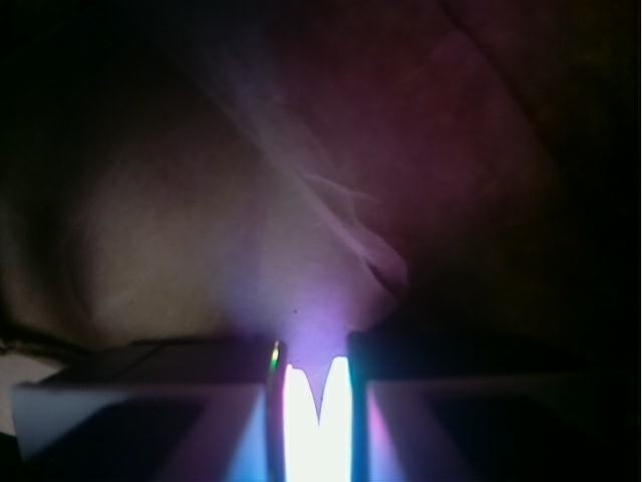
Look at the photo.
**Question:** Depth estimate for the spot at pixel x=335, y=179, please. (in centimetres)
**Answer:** 6.4 centimetres

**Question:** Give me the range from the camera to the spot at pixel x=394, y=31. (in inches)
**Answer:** 2.5 inches

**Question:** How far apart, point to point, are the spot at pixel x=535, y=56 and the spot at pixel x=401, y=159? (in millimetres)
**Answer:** 36 millimetres

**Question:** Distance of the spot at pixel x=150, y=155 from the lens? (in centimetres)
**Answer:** 6.5 centimetres

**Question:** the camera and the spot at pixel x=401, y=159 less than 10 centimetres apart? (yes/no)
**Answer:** Yes

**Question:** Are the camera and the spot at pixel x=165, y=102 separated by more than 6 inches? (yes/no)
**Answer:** No

